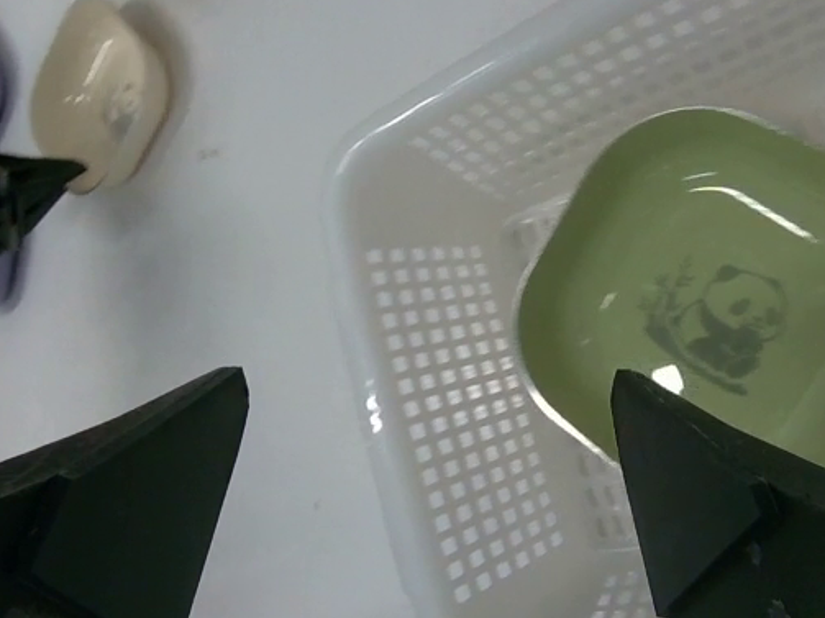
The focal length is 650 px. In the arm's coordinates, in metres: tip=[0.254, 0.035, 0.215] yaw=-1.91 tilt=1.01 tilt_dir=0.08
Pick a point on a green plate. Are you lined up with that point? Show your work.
Green plate: pixel (732, 309)
Spot straight below the gripper: (646, 347)
Error right in the image ≈ 0.036 m
Error up in the image ≈ 0.018 m
Image right, in the arm's axes = (cos(yaw), sin(yaw)) = (cos(-1.91), sin(-1.91)) = (-0.333, -0.943)
Image up, in the arm's axes = (-sin(yaw), cos(yaw)) = (0.943, -0.333)
Move = error right × image right + error up × image up = 0.036 × (-0.333, -0.943) + 0.018 × (0.943, -0.333) = (0.005, -0.040) m
New position = tip + move = (0.254, 0.035) + (0.005, -0.040) = (0.259, -0.005) m
Length of the move = √(0.005² + (-0.040)²) = 0.040 m
Lined up (within 0.02 m)? 0.040 ≥ 0.02, so no
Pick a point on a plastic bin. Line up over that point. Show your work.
Plastic bin: pixel (404, 389)
Spot straight below the gripper: (646, 347)
Error right in the image ≈ -0.090 m
Error up in the image ≈ -0.018 m
Image right, in the arm's axes = (cos(yaw), sin(yaw)) = (cos(-1.91), sin(-1.91)) = (-0.333, -0.943)
Image up, in the arm's axes = (-sin(yaw), cos(yaw)) = (0.943, -0.333)
Move = error right × image right + error up × image up = -0.090 × (-0.333, -0.943) + (-0.018) × (0.943, -0.333) = (0.013, 0.091) m
New position = tip + move = (0.254, 0.035) + (0.013, 0.091) = (0.267, 0.126) m
Length of the move = √(0.013² + 0.091²) = 0.092 m
Lined up before the move (within 0.02 m)? 0.092 ≥ 0.02, so no
